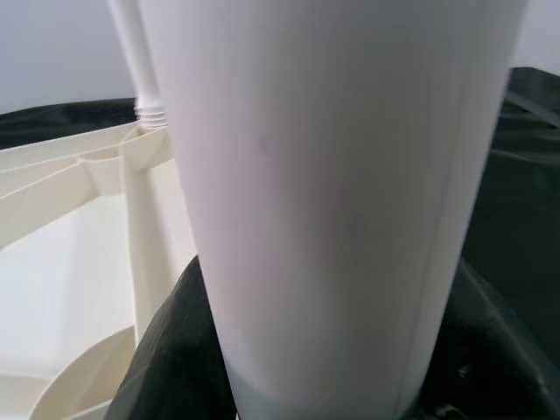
Query: Does the spot at pixel [59, 110] appear closer to the camera than the leg near [332, 175] in this picture? Return a boolean.
Result: False
Query: How much is the distance from the leg near [332, 175] to the spot at pixel [75, 220]?
Result: 24 cm
Query: Which is more close to camera, the spot at pixel [305, 83] or the spot at pixel [75, 220]?
Result: The spot at pixel [305, 83]
Query: I need to know: is the spot at pixel [303, 173] nearer the camera than the spot at pixel [158, 171] is? Return a boolean.
Result: True
